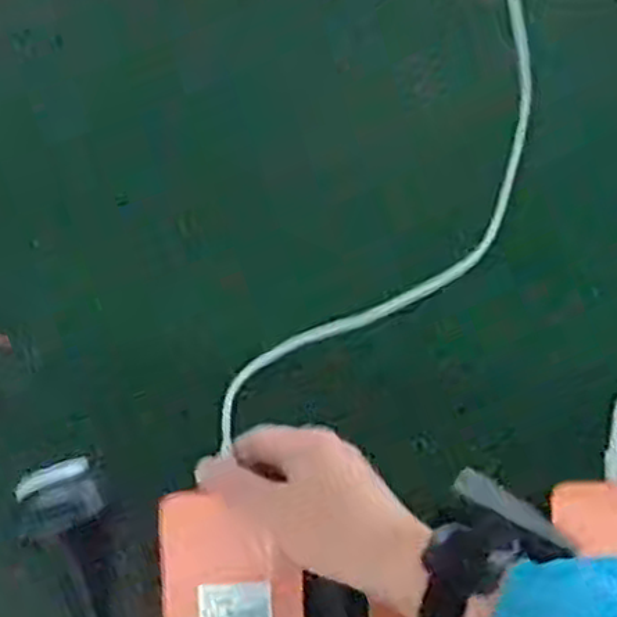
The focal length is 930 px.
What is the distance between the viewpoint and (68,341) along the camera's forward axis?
64.7 cm

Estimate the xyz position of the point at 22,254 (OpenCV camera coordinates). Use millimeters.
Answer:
(-194, -36, 628)

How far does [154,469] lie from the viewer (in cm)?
65.4

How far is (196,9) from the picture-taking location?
1.844 feet

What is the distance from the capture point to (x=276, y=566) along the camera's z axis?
1.609 feet

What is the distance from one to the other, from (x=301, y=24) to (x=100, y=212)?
178 mm

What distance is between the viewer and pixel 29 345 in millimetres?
645

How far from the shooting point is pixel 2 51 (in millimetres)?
579

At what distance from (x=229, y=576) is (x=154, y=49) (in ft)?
1.029

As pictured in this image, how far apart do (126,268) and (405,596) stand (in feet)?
1.010

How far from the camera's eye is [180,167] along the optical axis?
0.604m

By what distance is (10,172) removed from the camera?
608 millimetres

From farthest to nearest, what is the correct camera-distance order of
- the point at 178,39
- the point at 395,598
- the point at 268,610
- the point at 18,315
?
the point at 18,315
the point at 178,39
the point at 268,610
the point at 395,598

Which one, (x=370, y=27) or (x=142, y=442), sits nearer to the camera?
(x=370, y=27)

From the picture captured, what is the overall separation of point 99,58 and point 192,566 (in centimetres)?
31.1

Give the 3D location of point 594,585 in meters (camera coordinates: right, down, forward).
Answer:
(0.124, 0.121, 0.400)

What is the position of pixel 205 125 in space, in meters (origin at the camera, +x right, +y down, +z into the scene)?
(-0.065, -0.110, 0.592)

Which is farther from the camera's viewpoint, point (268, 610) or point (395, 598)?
point (268, 610)

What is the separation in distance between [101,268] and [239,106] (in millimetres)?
144

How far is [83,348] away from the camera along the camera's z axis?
64.8 centimetres

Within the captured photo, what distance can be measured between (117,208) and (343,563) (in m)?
0.292

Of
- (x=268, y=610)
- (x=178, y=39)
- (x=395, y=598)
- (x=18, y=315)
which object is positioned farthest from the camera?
(x=18, y=315)

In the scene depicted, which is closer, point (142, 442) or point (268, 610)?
point (268, 610)
